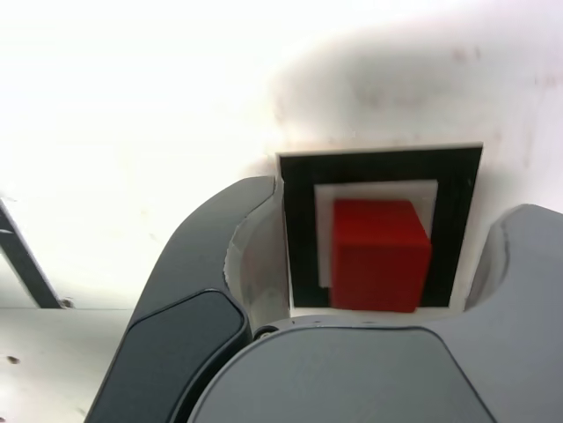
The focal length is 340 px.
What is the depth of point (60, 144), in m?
0.181
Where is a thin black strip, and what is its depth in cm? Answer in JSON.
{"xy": [18, 255], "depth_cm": 22.5}
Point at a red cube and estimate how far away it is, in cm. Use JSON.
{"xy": [382, 247], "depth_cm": 14.9}
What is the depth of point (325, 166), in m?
0.173
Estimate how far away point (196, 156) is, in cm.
17.7
